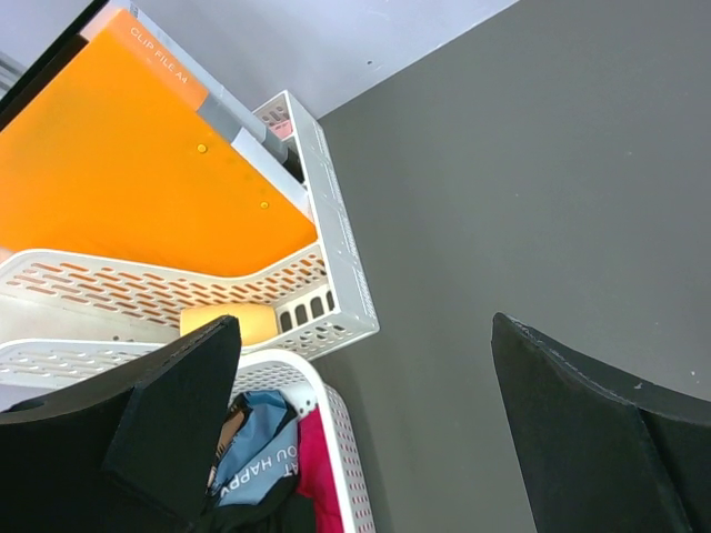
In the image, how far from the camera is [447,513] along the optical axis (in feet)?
1.28

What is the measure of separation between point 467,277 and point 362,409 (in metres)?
0.18

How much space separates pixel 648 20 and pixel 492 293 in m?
0.34

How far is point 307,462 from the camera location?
43.9cm

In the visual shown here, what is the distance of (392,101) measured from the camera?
590 millimetres

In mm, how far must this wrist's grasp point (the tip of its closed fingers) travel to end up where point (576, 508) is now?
81

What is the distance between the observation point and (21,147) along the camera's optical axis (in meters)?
0.36

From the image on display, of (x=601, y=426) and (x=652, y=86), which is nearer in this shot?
(x=601, y=426)

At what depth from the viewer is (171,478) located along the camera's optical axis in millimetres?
98

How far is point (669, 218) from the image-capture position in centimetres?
38.8

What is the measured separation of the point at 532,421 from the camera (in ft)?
0.36

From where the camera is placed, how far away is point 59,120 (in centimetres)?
35.3

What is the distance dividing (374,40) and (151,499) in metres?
0.58

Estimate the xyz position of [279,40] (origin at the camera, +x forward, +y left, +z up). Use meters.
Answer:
(0.532, 0.101, 0.280)

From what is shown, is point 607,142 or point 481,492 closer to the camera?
point 481,492

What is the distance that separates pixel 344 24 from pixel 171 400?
1.793 feet

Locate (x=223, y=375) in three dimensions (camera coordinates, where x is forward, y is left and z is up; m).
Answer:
(0.133, 0.042, -0.033)

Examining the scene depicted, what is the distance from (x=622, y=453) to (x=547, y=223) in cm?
40.0

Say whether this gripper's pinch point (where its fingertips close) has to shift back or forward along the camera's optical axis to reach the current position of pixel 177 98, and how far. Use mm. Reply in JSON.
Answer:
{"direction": "forward", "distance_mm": 217}

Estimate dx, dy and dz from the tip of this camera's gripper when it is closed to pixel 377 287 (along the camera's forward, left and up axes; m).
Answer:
(0.355, -0.018, -0.004)

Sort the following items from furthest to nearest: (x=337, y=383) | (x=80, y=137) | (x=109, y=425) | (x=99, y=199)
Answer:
(x=337, y=383)
(x=99, y=199)
(x=80, y=137)
(x=109, y=425)

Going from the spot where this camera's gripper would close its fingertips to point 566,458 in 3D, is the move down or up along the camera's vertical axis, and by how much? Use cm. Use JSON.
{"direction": "down", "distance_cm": 2.2}

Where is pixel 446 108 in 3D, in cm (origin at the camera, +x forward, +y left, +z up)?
(54.5, -10.7, 20.0)

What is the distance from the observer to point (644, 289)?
378 mm

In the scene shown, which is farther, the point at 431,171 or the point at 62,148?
the point at 431,171

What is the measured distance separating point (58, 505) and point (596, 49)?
1.917 feet

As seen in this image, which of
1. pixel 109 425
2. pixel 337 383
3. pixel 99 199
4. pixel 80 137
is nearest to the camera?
pixel 109 425
